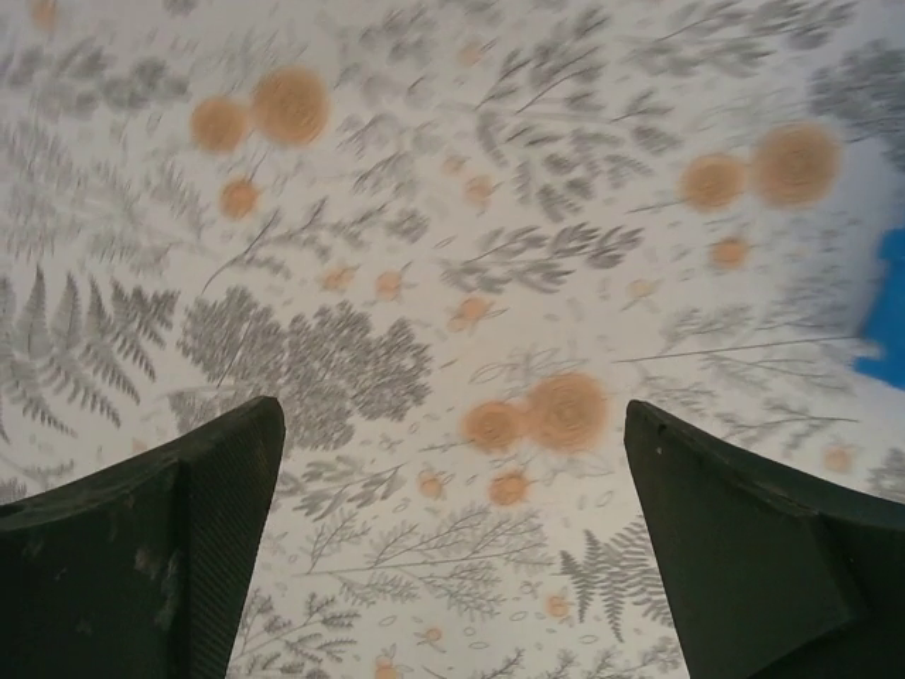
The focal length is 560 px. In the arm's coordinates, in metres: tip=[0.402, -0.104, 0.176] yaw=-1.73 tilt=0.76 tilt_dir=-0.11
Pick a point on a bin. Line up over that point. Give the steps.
Bin: at (888, 311)
Spot straight below the gripper: (466, 342)
Error right in the picture ≈ 0.213 m
Error up in the picture ≈ 0.019 m
Picture right, in the arm's axes = (cos(yaw), sin(yaw)) = (cos(-1.73), sin(-1.73)) = (-0.159, -0.987)
Picture up, in the arm's axes = (-sin(yaw), cos(yaw)) = (0.987, -0.159)
Move = error right × picture right + error up × picture up = 0.213 × (-0.159, -0.987) + 0.019 × (0.987, -0.159) = (-0.015, -0.213) m
Goal = tip + move = (0.402, -0.104) + (-0.015, -0.213) = (0.387, -0.317) m
Length of the move = √((-0.015)² + (-0.213)²) = 0.214 m
Lined up already (within 0.02 m)? 0.214 ≥ 0.02, so no
